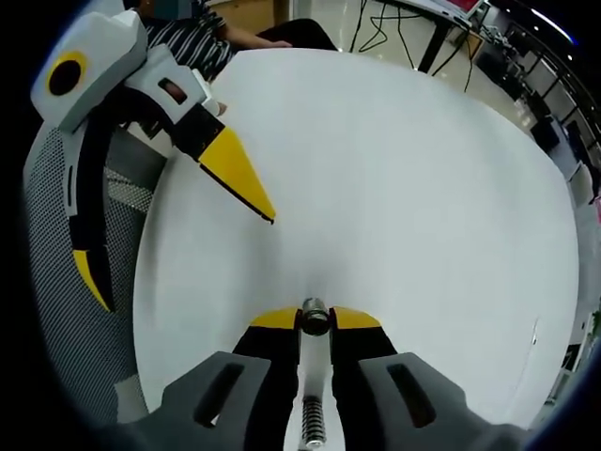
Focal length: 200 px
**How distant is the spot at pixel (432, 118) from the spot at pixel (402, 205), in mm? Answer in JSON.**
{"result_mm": 159}

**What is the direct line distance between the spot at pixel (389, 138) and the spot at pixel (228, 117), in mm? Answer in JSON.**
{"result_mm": 184}

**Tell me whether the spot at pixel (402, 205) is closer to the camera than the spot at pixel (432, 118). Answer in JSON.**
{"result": true}

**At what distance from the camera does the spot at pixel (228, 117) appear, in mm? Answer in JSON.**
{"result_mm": 197}

